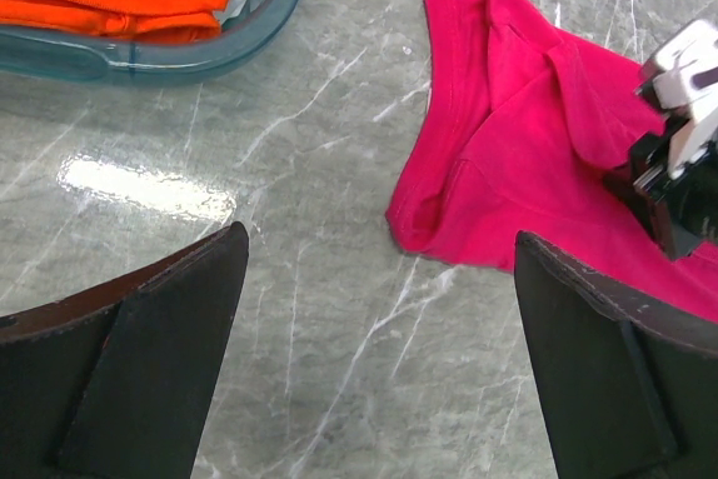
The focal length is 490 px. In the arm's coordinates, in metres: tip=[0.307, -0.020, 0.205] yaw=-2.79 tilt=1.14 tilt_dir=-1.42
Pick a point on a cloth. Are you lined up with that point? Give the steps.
Cloth: at (534, 113)
Going straight down, the gripper lands at: (273, 265)
Offset right in the image ~ 0.204 m
Offset up in the image ~ 0.133 m
Image right, in the arm's axes = (cos(yaw), sin(yaw)) = (cos(-2.79), sin(-2.79)) = (-0.939, -0.344)
Image up, in the arm's axes = (-sin(yaw), cos(yaw)) = (0.344, -0.939)
Move = offset right * image right + offset up * image up = 0.204 * (-0.939, -0.344) + 0.133 * (0.344, -0.939) = (-0.146, -0.195) m
New position = tip + move = (0.307, -0.020) + (-0.146, -0.195) = (0.161, -0.215) m
Distance to move = sqrt((-0.146)**2 + (-0.195)**2) = 0.244 m
Lined up (within 0.02 m)? 0.244 >= 0.02, so no
